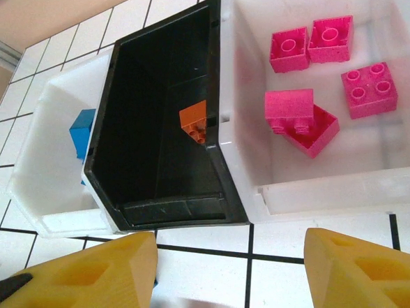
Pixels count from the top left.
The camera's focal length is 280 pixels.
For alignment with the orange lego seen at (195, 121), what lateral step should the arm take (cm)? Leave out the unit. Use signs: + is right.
-2.6

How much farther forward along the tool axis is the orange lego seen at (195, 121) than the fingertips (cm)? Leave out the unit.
15.8

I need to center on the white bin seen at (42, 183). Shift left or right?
left

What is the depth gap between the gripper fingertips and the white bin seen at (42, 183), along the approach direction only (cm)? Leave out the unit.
17.7

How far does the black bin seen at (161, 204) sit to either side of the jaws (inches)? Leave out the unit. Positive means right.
-2.0

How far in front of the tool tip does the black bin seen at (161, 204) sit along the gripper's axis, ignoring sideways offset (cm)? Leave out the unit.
10.3

